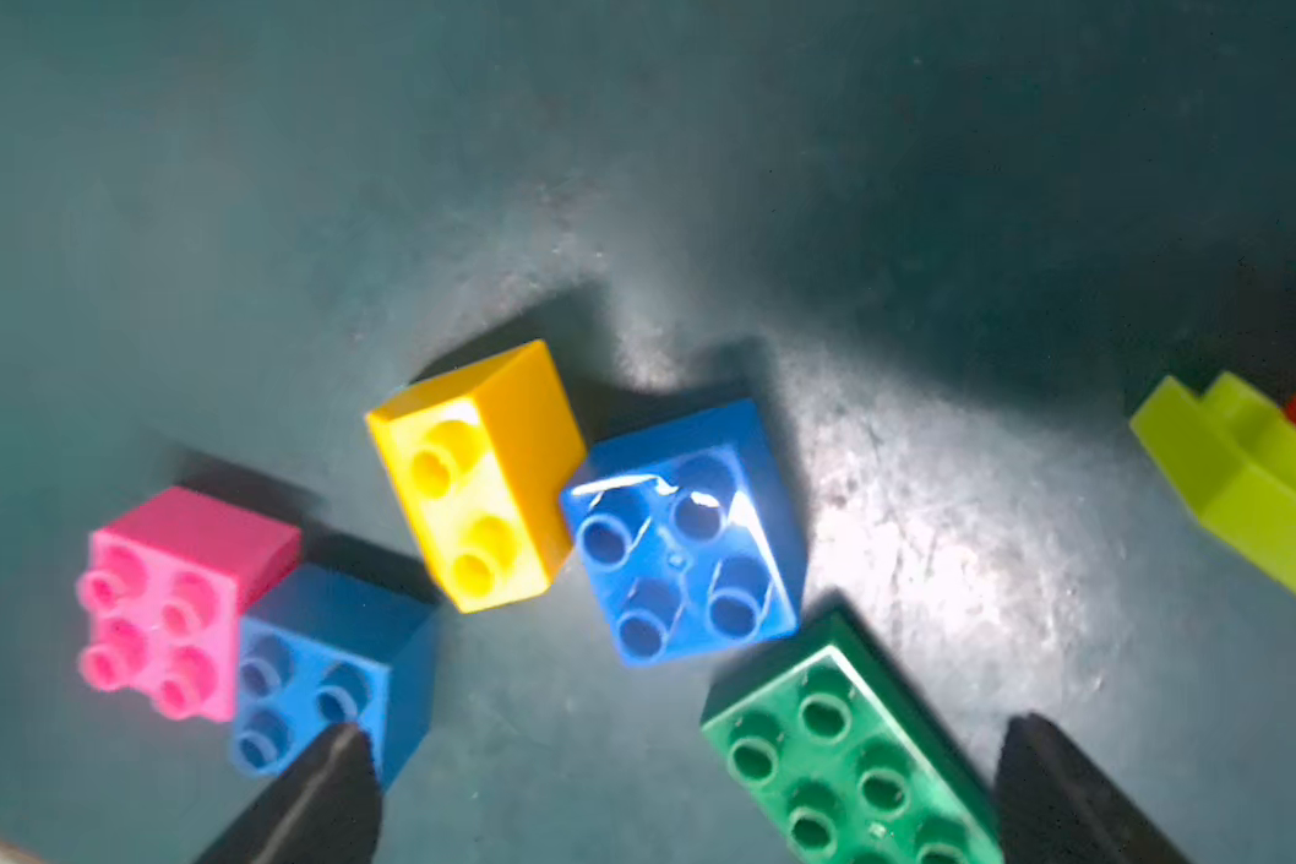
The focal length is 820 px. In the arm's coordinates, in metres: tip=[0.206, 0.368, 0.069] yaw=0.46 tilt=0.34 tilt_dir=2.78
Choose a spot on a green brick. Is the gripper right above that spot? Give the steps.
Green brick: at (865, 787)
Going straight down, the gripper lands at: (721, 601)
Error right in the picture ≈ 0.025 m
Error up in the picture ≈ -0.038 m
Picture right, in the arm's axes = (cos(yaw), sin(yaw)) = (cos(0.46), sin(0.46)) = (0.896, 0.444)
Picture up, in the arm's axes = (-sin(yaw), cos(yaw)) = (-0.444, 0.896)
Move = error right * picture right + error up * picture up = 0.025 * (0.896, 0.444) + (-0.038) * (-0.444, 0.896) = (0.039, -0.023) m
Goal = tip + move = (0.206, 0.368) + (0.039, -0.023) = (0.245, 0.345) m
Length of the move = sqrt(0.039^2 + (-0.023)^2) = 0.045 m
Lined up (within 0.02 m)? 0.045 >= 0.02, so no
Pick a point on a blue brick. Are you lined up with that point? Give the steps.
Blue brick: at (678, 506)
Going straight down, the gripper lands at: (721, 601)
Error right in the picture ≈ -0.008 m
Error up in the picture ≈ 0.014 m
Picture right, in the arm's axes = (cos(yaw), sin(yaw)) = (cos(0.46), sin(0.46)) = (0.896, 0.444)
Picture up, in the arm's axes = (-sin(yaw), cos(yaw)) = (-0.444, 0.896)
Move = error right * picture right + error up * picture up = -0.008 * (0.896, 0.444) + 0.014 * (-0.444, 0.896) = (-0.013, 0.009) m
Goal = tip + move = (0.206, 0.368) + (-0.013, 0.009) = (0.193, 0.377) m
Length of the move = sqrt((-0.013)^2 + 0.009^2) = 0.016 m
Lined up (within 0.02 m)? 0.016 < 0.02, so yes
